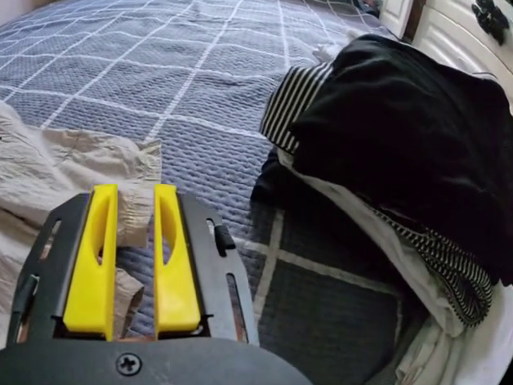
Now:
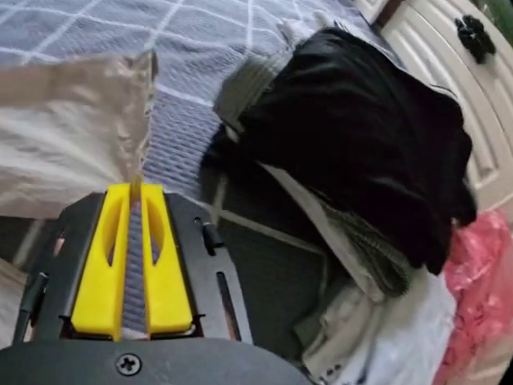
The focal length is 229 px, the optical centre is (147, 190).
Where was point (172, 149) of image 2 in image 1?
[220, 186]
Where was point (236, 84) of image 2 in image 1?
[283, 97]
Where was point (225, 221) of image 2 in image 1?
[283, 263]
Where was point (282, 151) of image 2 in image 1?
[347, 162]
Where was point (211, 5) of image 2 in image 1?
[245, 41]
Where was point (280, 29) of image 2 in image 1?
[316, 56]
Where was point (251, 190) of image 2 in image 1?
[311, 224]
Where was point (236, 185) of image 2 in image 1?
[294, 222]
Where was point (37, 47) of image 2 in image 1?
[79, 89]
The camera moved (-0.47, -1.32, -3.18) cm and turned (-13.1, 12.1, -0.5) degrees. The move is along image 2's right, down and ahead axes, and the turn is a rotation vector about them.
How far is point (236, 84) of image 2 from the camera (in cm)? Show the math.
Same point in image 1: (283, 97)
Lens distortion: too large to triangulate
Estimated depth: about 20.0 cm
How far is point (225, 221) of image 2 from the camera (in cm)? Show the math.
Same point in image 1: (283, 263)
Lens distortion: too large to triangulate
Estimated depth: about 26.2 cm
